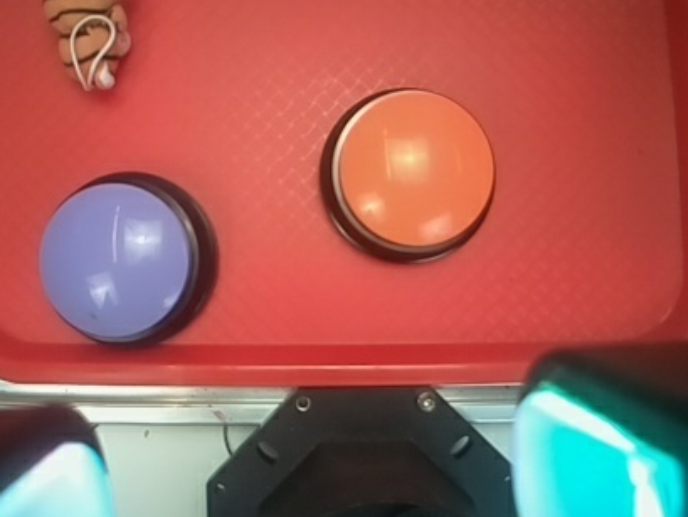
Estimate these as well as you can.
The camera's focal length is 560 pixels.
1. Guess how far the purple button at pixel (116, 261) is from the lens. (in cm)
About 24.2 centimeters.
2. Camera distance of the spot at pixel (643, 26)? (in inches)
About 11.6 inches.
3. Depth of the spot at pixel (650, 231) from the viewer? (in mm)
About 293 millimeters.
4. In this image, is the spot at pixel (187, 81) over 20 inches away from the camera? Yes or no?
No.
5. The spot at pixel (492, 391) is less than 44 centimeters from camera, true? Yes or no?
Yes.
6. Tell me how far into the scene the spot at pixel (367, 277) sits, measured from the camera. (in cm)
About 28.4 centimeters.
